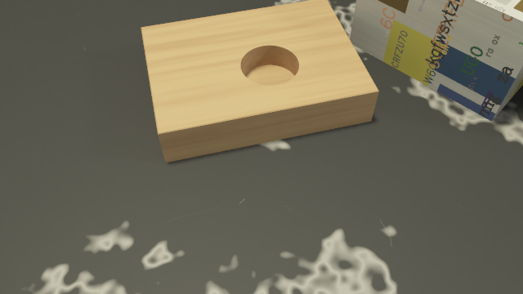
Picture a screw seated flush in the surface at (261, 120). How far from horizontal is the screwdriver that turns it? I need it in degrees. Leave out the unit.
0
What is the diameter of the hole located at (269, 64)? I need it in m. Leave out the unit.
0.03
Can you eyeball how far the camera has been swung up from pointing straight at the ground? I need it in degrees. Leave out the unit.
38
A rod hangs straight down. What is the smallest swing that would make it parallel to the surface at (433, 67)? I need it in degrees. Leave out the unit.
0
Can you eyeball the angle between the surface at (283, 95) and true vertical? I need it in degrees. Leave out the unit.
90
